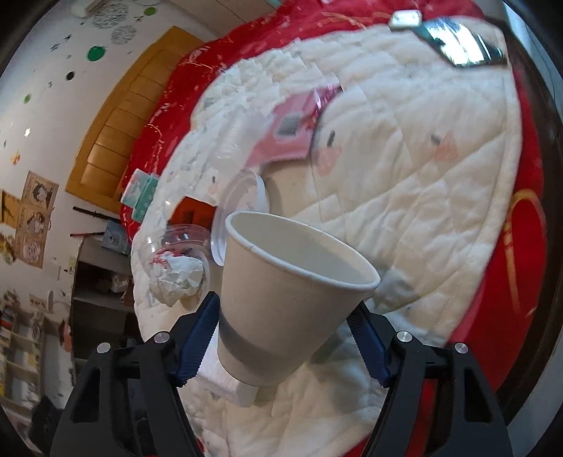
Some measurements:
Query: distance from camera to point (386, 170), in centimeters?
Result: Roughly 13.8 centimeters.
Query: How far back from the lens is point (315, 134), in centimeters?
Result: That's 17.7 centimeters.
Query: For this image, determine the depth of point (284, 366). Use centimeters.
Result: It's roughly 10.2 centimeters from the lens.
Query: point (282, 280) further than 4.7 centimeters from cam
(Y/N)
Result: Y
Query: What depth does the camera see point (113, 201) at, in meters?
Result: 1.398 meters from the camera.
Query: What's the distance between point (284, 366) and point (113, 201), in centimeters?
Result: I get 195.2 centimeters.
